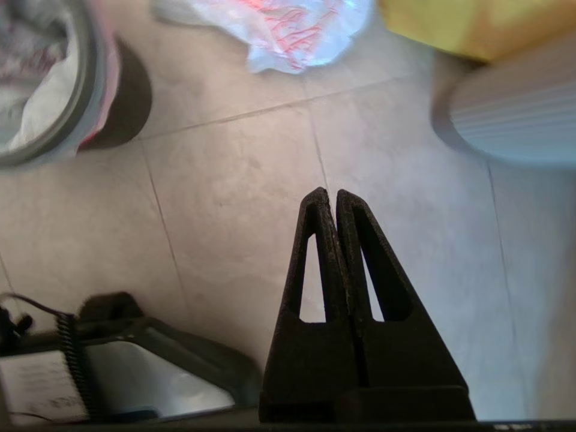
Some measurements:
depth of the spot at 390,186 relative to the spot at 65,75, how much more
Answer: 27.2 cm
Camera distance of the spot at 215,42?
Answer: 66.7 cm
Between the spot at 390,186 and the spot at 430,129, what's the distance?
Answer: 12.4 cm
